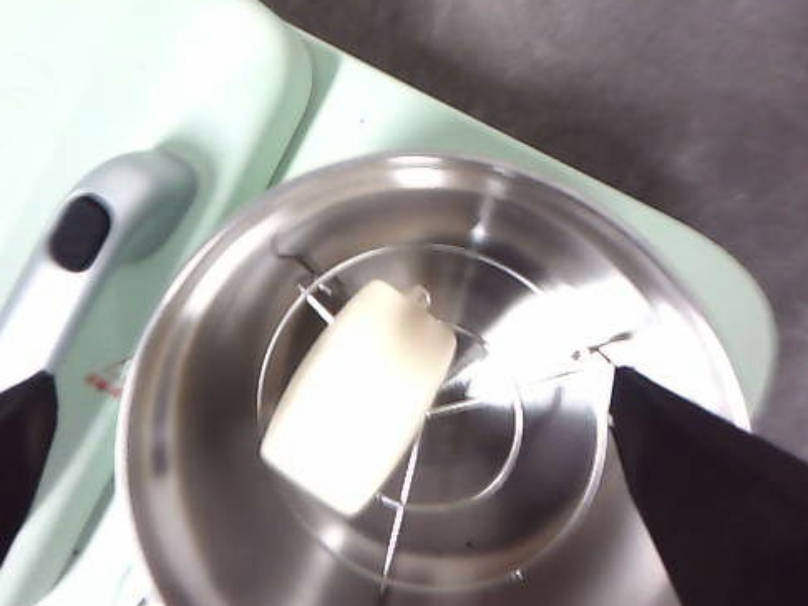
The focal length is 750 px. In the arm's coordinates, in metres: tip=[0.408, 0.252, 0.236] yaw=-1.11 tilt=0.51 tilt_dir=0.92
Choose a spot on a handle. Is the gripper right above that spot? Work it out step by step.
Handle: pixel (125, 208)
Where the gripper would land: (407, 347)
Offset right in the picture: about -0.081 m
Offset up in the picture: about 0.038 m
Picture right, in the arm's axes = (cos(yaw), sin(yaw)) = (cos(-1.11), sin(-1.11)) = (0.445, -0.896)
Picture up, in the arm's axes = (-sin(yaw), cos(yaw)) = (0.896, 0.445)
Move = offset right * picture right + offset up * picture up = -0.081 * (0.445, -0.896) + 0.038 * (0.896, 0.445) = (-0.002, 0.089) m
New position = tip + move = (0.408, 0.252) + (-0.002, 0.089) = (0.406, 0.341) m
Distance to move = sqrt((-0.002)^2 + 0.089^2) = 0.089 m
Lined up (within 0.02 m)? 0.089 >= 0.02, so no
